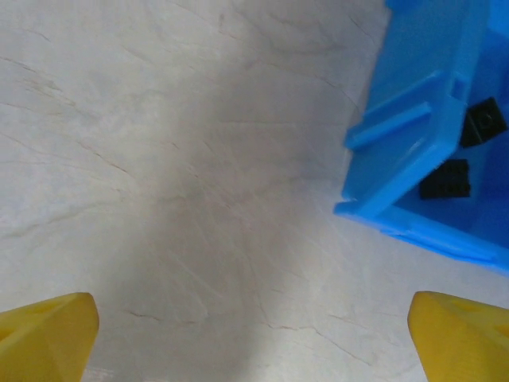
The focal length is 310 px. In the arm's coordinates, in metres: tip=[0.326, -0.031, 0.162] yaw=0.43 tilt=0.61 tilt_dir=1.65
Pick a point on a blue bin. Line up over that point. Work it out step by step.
Blue bin: at (444, 59)
Spot straight below the gripper: (206, 262)
Offset right in the image ≈ 0.119 m
Offset up in the image ≈ 0.115 m
Image right, in the arm's axes = (cos(yaw), sin(yaw)) = (cos(0.43), sin(0.43)) = (0.909, 0.417)
Image up, in the arm's axes = (-sin(yaw), cos(yaw)) = (-0.417, 0.909)
Move = offset right * image right + offset up * image up = 0.119 * (0.909, 0.417) + 0.115 * (-0.417, 0.909) = (0.060, 0.154) m
New position = tip + move = (0.326, -0.031) + (0.060, 0.154) = (0.386, 0.123) m
Distance to move = sqrt(0.060^2 + 0.154^2) = 0.165 m
Already lined up (within 0.02 m)? 0.165 >= 0.02, so no
